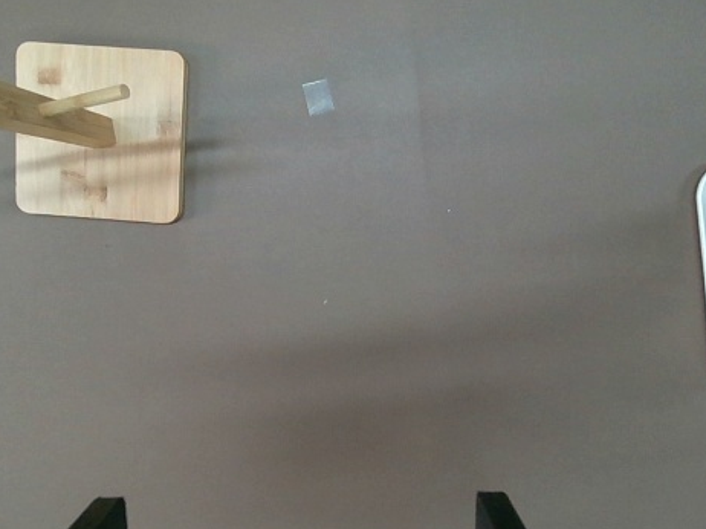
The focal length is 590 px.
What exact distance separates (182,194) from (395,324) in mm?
239

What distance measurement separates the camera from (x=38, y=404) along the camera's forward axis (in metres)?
0.590

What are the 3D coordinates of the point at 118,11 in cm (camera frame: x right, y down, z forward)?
(-21.9, -23.6, 55.3)

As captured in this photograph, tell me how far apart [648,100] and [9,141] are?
0.604m

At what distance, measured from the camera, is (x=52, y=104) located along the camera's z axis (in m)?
0.422

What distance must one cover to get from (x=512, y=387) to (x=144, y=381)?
365 mm

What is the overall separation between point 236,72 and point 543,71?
283mm

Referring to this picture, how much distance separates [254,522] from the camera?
59.5 cm

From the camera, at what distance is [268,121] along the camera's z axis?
55.9 cm

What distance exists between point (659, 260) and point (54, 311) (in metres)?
0.590

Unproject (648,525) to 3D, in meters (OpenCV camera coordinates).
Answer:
(0.296, 0.261, 0.585)

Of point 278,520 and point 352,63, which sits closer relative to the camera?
point 352,63

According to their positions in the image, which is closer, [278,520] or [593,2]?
[593,2]

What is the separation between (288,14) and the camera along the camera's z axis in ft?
1.804

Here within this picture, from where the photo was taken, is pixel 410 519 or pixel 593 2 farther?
pixel 410 519

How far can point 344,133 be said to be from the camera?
55.8 centimetres

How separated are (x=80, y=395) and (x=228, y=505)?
188 millimetres

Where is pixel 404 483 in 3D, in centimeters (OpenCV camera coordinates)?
(5.1, 22.0, 58.7)

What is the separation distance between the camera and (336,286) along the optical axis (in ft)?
1.875

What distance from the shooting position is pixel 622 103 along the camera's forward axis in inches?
21.66

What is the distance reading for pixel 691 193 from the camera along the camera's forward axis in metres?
0.556
